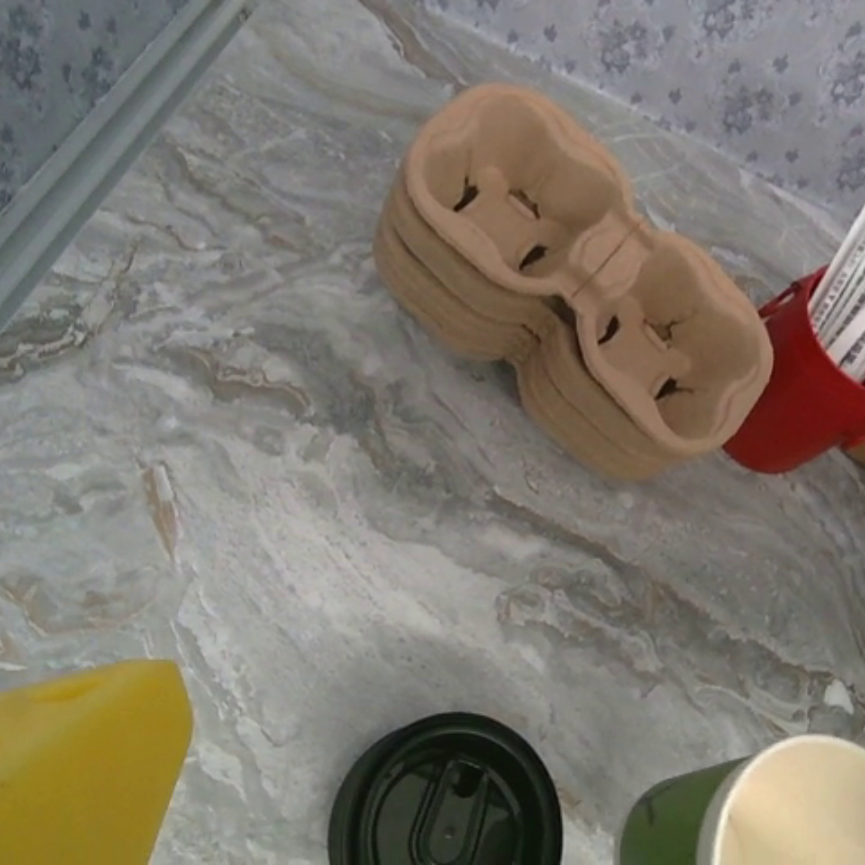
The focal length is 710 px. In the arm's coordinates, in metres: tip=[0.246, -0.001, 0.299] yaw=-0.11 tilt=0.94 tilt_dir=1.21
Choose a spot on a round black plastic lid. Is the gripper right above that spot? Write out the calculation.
Round black plastic lid: at (453, 792)
Spot straight below the gripper: (349, 752)
Error right in the image ≈ 0.042 m
Error up in the image ≈ -0.015 m
Image right, in the arm's axes = (cos(yaw), sin(yaw)) = (cos(-0.11), sin(-0.11)) = (0.994, -0.110)
Image up, in the arm's axes = (-sin(yaw), cos(yaw)) = (0.110, 0.994)
Move = error right × image right + error up × image up = 0.042 × (0.994, -0.110) + (-0.015) × (0.110, 0.994) = (0.040, -0.020) m
Goal = tip + move = (0.246, -0.001) + (0.040, -0.020) = (0.286, -0.021) m
Length of the move = √(0.040² + (-0.020)²) = 0.045 m
Lined up (within 0.02 m)? 0.045 ≥ 0.02, so no
